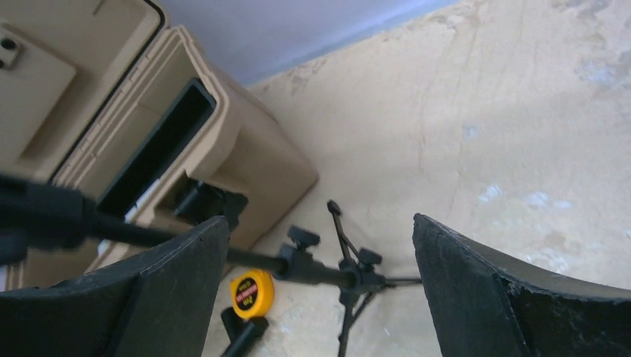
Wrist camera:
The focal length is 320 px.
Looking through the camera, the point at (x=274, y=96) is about 53.3 cm away.
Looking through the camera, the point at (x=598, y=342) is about 5.4 cm away.
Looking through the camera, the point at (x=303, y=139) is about 46.0 cm away.
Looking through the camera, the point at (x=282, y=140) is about 40.8 cm away.
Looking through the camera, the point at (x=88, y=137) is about 45.3 cm away.
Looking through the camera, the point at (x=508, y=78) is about 32.0 cm away.
